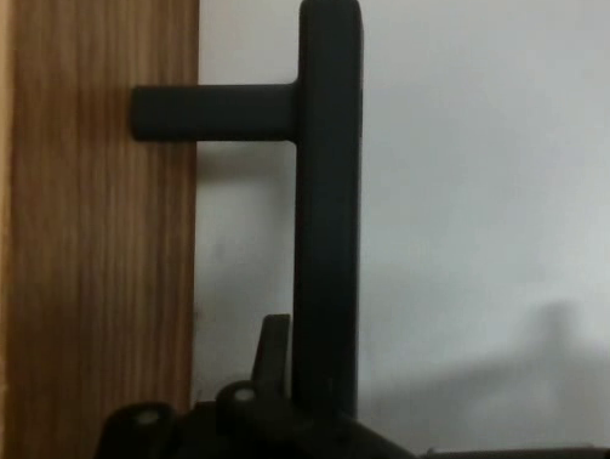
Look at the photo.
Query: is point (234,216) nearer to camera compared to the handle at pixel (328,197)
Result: No
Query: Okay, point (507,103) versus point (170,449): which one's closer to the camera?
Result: Point (170,449), it seems.
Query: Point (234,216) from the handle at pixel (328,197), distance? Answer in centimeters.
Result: approx 8.4 centimeters
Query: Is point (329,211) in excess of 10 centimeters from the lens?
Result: Yes
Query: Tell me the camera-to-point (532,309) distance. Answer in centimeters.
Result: 22.4 centimeters or so.
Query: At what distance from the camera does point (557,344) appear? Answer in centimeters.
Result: Roughly 22.2 centimeters from the viewpoint.
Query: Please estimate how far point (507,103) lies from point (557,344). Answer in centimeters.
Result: About 7.6 centimeters apart.
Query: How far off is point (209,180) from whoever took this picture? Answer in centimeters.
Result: About 24.5 centimeters from the camera.
